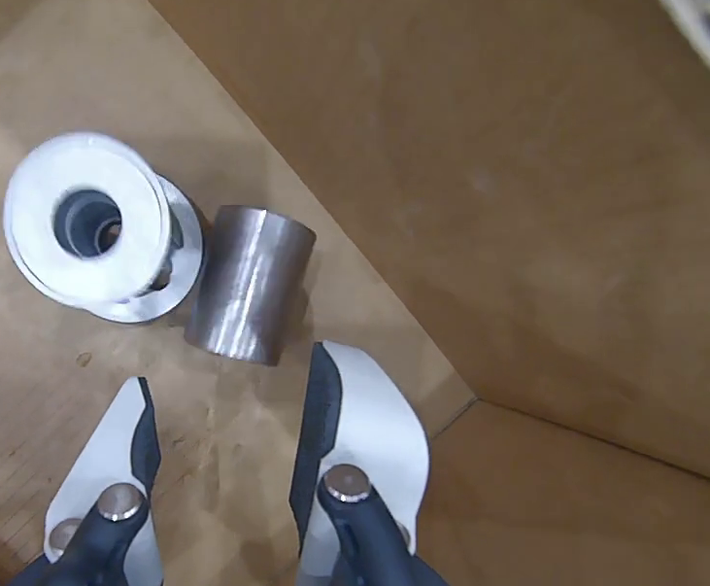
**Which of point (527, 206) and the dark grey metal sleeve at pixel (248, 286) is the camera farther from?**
the dark grey metal sleeve at pixel (248, 286)

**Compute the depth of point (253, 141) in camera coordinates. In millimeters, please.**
196 mm

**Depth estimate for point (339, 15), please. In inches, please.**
4.4 in

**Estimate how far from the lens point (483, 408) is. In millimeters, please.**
220 mm

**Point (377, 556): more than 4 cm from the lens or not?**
yes

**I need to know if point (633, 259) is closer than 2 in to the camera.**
no

